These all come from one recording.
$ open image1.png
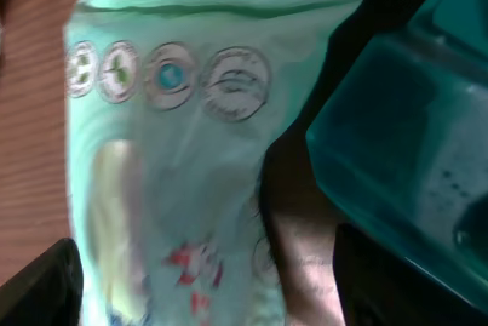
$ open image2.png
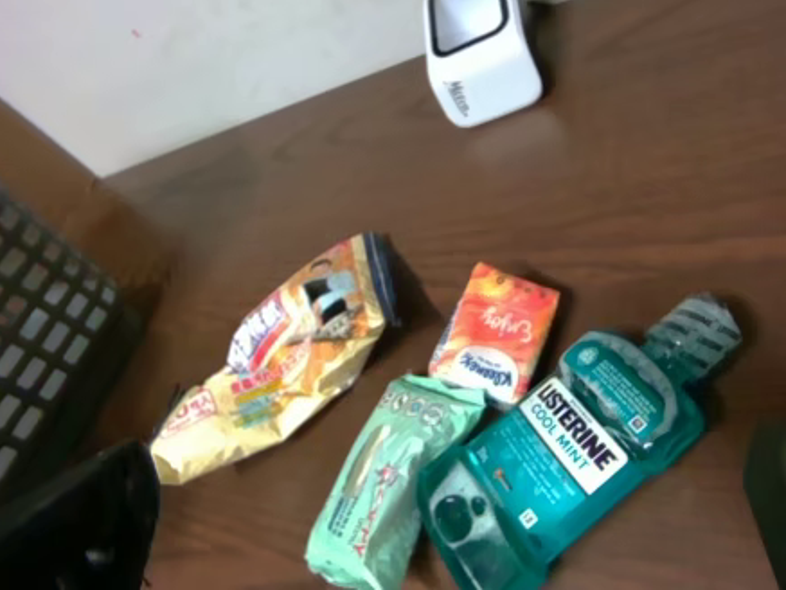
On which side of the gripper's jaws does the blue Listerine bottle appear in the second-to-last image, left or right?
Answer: Right
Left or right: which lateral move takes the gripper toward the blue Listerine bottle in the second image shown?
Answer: Right
